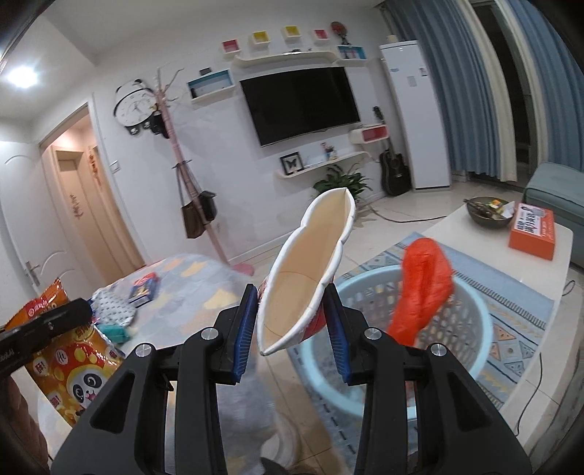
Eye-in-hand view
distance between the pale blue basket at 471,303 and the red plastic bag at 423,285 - 9 centimeters
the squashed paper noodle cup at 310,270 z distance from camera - 9 centimeters
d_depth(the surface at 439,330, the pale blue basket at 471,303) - 9 centimeters
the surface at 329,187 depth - 194 centimeters
